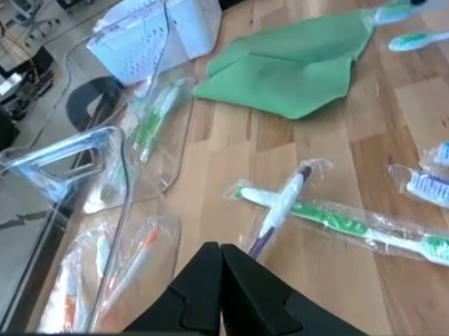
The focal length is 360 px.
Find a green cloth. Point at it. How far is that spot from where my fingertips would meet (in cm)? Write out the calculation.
Where the fingertips would meet: pixel (221, 266), depth ≈ 11.0 cm
Green cloth: pixel (279, 72), depth ≈ 38.5 cm
Ahead = object depth - fingertip depth = 38.5 - 11.0 = 27.5 cm
Right of the fingertips ≈ 8.7 cm
Down from the fingertips ≈ -15.9 cm
Total distance = sqrt(ahead^2 + right^2 + down^2) = sqrt(27.5^2 + 8.7^2 + (-15.9)^2) = 32.9 cm
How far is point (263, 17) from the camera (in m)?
0.518
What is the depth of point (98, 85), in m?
0.576
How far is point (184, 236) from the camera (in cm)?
32.5
